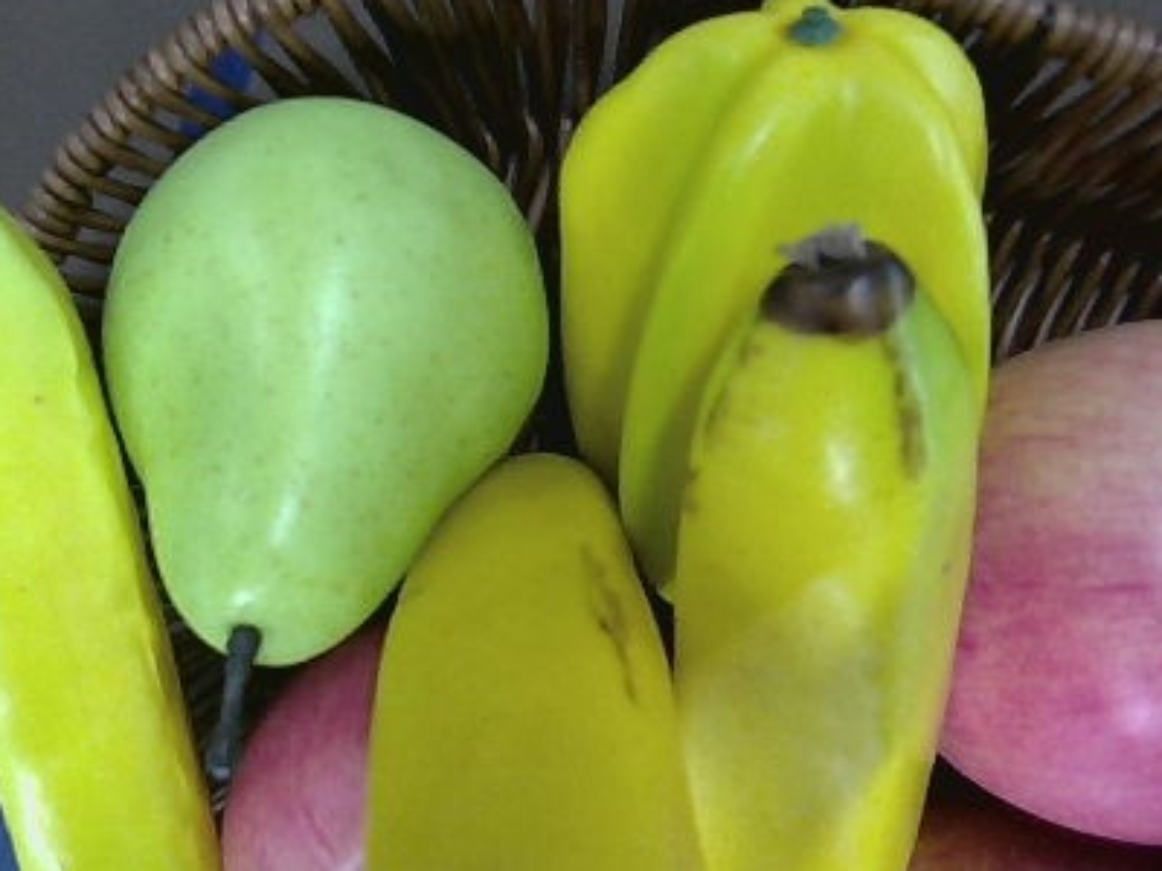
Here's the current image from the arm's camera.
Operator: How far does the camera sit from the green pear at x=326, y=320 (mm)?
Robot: 194 millimeters.
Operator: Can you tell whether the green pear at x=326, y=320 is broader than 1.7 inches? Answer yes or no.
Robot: Yes.
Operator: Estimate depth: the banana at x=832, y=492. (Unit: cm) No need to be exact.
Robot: 16 centimeters.
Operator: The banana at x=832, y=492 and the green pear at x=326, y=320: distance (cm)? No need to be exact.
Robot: 8 centimeters.
